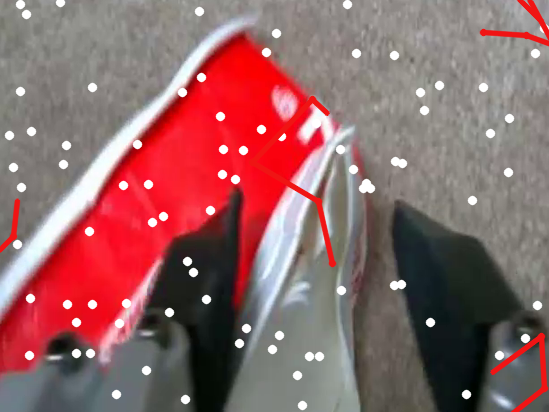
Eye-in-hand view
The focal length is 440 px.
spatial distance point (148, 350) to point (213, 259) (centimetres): 2.7
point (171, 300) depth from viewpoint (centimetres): 8.9
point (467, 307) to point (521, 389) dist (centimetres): 1.5
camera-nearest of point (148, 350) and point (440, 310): point (148, 350)
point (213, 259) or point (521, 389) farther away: point (213, 259)
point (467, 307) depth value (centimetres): 8.6
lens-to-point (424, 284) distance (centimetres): 10.5
